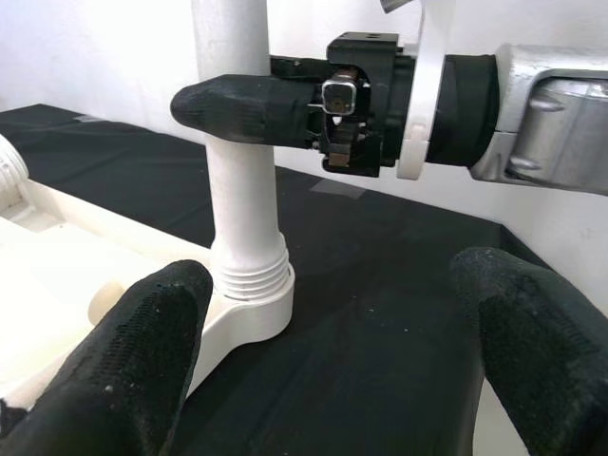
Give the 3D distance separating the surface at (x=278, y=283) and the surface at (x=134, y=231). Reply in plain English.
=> It comes to 143 millimetres.
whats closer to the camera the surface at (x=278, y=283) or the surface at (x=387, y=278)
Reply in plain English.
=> The surface at (x=278, y=283) is closer to the camera.
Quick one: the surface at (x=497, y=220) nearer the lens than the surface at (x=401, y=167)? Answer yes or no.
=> no
